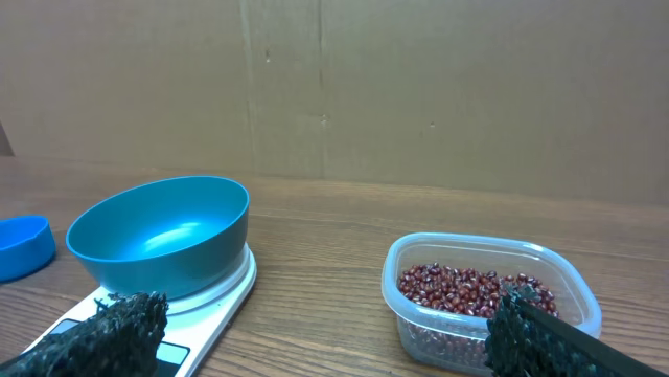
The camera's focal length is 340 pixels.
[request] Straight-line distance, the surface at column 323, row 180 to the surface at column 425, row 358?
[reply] 42.1 cm
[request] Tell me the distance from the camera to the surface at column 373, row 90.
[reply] 57.6 cm
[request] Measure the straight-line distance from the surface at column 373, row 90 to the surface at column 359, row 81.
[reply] 3.0 cm
